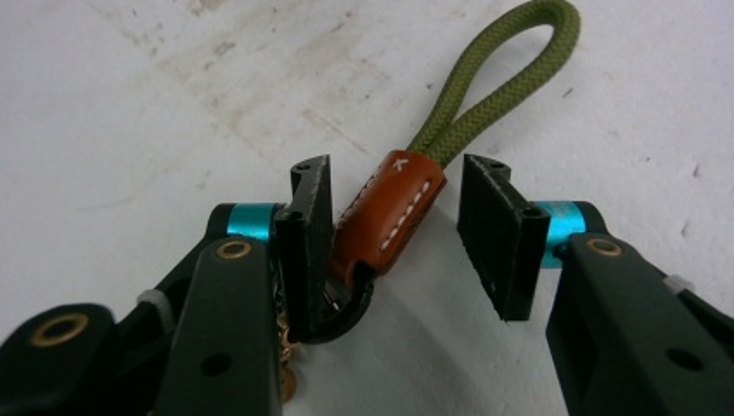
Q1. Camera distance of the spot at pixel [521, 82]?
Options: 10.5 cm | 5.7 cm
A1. 10.5 cm

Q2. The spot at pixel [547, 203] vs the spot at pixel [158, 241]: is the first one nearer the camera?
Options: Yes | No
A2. Yes

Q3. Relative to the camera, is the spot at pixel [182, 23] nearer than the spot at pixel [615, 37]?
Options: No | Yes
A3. No

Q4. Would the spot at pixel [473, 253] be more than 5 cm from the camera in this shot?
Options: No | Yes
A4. Yes

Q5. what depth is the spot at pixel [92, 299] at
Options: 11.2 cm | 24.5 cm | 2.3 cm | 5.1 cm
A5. 11.2 cm

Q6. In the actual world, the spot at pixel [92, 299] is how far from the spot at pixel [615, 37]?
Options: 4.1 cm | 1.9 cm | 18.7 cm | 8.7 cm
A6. 18.7 cm

